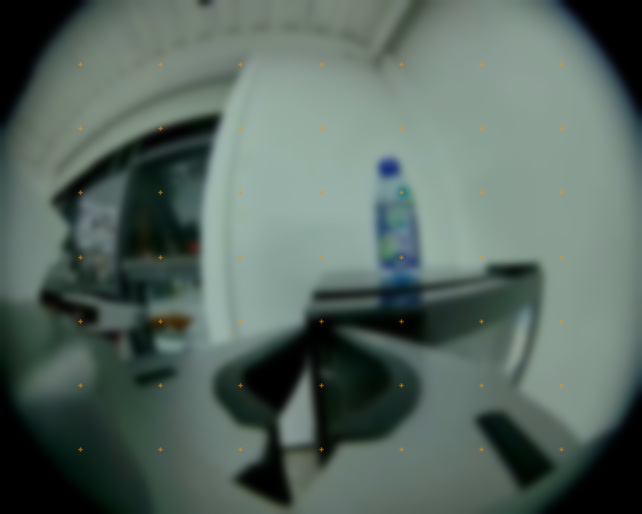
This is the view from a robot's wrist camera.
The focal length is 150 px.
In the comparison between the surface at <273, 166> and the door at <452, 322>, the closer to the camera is the door at <452, 322>.
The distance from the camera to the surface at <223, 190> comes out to 47.5 cm.
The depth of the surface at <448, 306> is 11.6 cm.
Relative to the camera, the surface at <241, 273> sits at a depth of 49.0 cm.
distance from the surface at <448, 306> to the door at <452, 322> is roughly 2.2 cm
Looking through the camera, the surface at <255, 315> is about 48.8 cm away.
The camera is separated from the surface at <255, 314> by 48.8 cm.
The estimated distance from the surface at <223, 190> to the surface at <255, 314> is 46.8 cm.
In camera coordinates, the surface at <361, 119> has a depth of 61.7 cm.
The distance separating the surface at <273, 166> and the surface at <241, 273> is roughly 42.3 cm.
